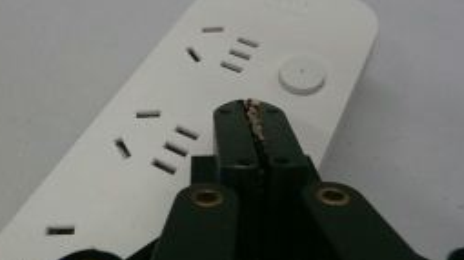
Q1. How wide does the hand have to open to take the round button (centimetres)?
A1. 1.4 centimeters

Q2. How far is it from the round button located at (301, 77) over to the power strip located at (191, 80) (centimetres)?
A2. 3.5 centimeters

